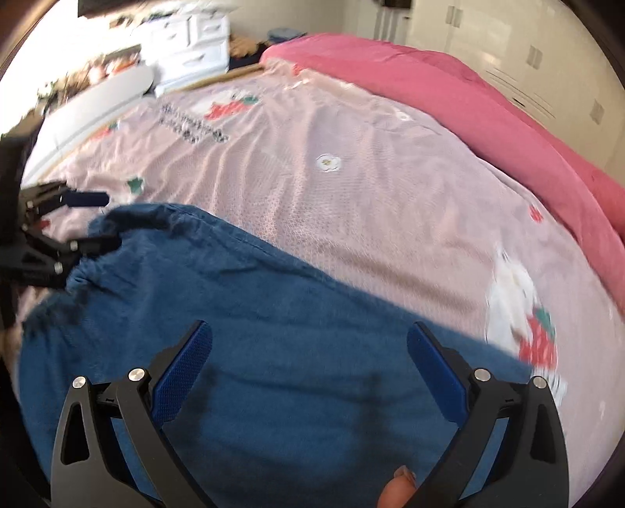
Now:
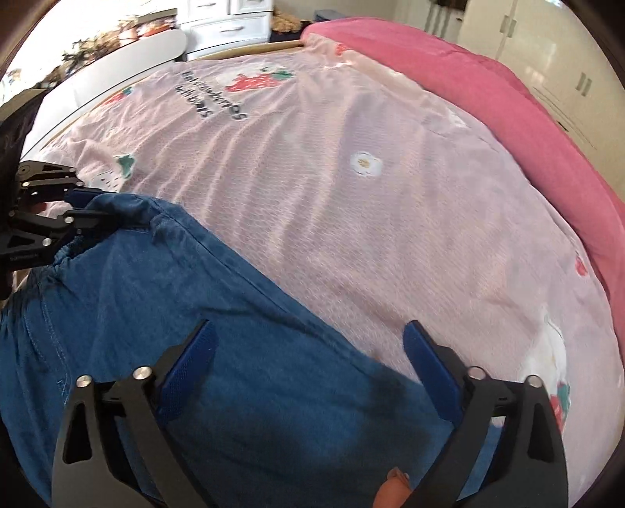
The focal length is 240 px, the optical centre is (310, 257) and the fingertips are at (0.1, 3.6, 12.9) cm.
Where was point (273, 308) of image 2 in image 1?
[276, 261]
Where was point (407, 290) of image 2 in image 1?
[372, 244]
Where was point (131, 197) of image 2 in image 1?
[147, 204]
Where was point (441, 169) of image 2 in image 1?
[390, 156]
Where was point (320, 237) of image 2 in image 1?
[301, 216]
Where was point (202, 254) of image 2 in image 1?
[218, 233]
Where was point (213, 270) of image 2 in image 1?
[227, 242]
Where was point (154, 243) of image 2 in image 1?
[171, 237]
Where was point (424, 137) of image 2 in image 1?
[374, 135]
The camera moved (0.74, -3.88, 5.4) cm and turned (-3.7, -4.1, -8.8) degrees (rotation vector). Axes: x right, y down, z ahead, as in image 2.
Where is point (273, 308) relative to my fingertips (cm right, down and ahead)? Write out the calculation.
Match in image 1: (276, 261)
Lens distortion: small
Without the rotation = (276, 261) rotated by (3.7, 4.1, 8.8) degrees = (294, 242)
Disparity in y = 242 - 308 = -66 px
Pixels from centre = 242 - 257 = -15 px
Depth = (focal length * move down - pixels from centre * move ahead) / disparity = (240 * (-3.88) - (-15) * 5.4) / (-66) = (-931.2 - (-81)) / (-66) = -850.2 / (-66) = 12.9 cm
Right of the camera = (x - centre x) * depth / focal length = (273 - 310) * 12.9 / 240 = -2.0 cm
Down from the camera = (y - centre y) * depth / focal length = (308 - 257) * 12.9 / 240 = 2.7 cm
Offset = (right, down, depth) - fingertips = (-2.0, 2.7, 12.9) - (0.1, 3.6, 12.9) = (-2.1, -0.9, 0.0) cm
Would the fingertips close on that exact spot? maybe
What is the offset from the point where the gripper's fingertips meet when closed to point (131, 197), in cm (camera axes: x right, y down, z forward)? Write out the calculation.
Match in image 1: (147, 204)
Lens distortion: too large to triangulate
Depth by eye ≈ 13.5 cm
Right of the camera ≈ -13.0 cm
Down from the camera ≈ -4.4 cm
Offset = (right, down, depth) - fingertips = (-13.0, -4.4, 13.5) - (0.1, 3.6, 12.9) = (-13.1, -8.0, 0.6) cm
Would the fingertips close on that exact spot? no
